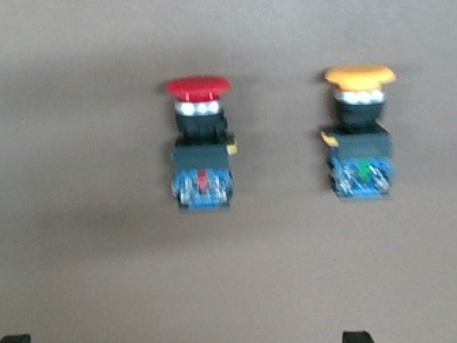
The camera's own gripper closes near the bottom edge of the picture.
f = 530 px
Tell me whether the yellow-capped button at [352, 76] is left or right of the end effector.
right

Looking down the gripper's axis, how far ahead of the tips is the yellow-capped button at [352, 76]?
149 mm

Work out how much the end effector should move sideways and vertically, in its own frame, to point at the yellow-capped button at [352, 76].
right 87 mm, up 85 mm

